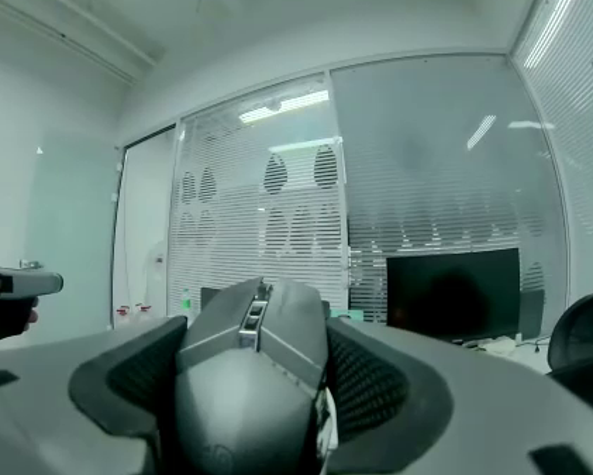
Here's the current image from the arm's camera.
The camera sees point [137, 257] at a depth of 159.8 centimeters.
From the viewpoint of this photo, point [328, 260] is 111.6 centimeters away.
In this image, the depth of point [313, 223] is roughly 114.9 centimeters.
When point [141, 330] and point [320, 291] are compared by camera distance, the farther is point [320, 291].
